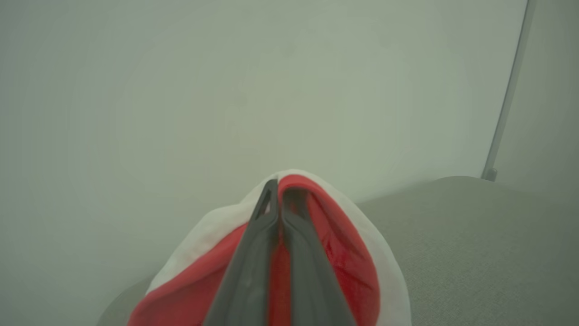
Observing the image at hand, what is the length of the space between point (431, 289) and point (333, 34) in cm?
44.1

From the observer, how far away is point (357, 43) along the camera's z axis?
1.390 feet

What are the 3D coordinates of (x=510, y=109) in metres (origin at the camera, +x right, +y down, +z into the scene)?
(0.695, -0.224, 0.672)

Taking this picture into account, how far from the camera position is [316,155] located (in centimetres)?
48.4

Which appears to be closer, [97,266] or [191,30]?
[191,30]

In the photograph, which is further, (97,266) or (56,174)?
(97,266)

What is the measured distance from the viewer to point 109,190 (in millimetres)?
349

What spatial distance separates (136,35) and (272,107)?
0.222 m

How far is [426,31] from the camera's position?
0.466m

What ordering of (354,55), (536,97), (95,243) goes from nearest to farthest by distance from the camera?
(95,243)
(354,55)
(536,97)

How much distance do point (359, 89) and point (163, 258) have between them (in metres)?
0.526

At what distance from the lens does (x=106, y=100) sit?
306 mm

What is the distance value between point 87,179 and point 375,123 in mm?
555

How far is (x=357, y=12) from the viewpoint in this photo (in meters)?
0.400

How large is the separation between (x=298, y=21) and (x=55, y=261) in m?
0.577

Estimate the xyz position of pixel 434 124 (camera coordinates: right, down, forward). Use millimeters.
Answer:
(380, -147, 578)

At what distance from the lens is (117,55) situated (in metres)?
0.292

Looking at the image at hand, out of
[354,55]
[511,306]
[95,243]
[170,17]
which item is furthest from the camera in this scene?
[354,55]

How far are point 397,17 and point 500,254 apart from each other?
1.542ft

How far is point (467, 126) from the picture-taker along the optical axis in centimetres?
63.1

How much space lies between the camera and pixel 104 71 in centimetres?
29.2

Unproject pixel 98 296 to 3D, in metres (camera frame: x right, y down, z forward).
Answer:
(-0.369, 0.222, 0.402)

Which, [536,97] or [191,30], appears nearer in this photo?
[191,30]
